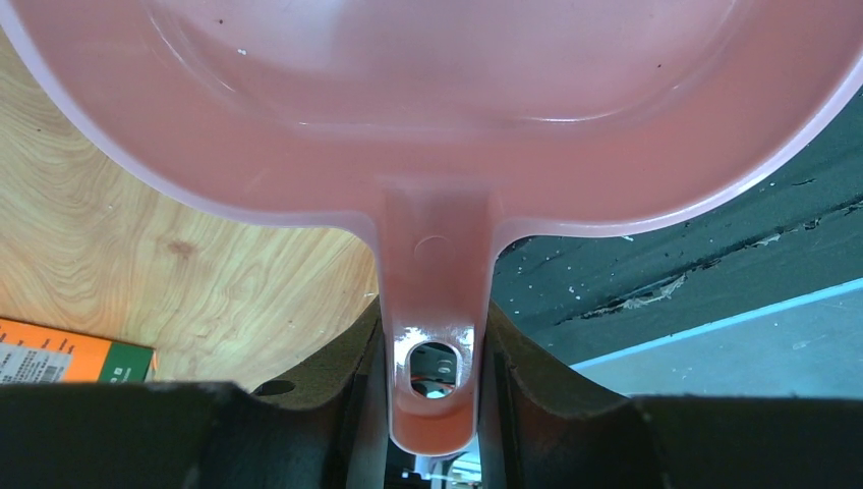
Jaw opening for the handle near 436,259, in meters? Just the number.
0.025

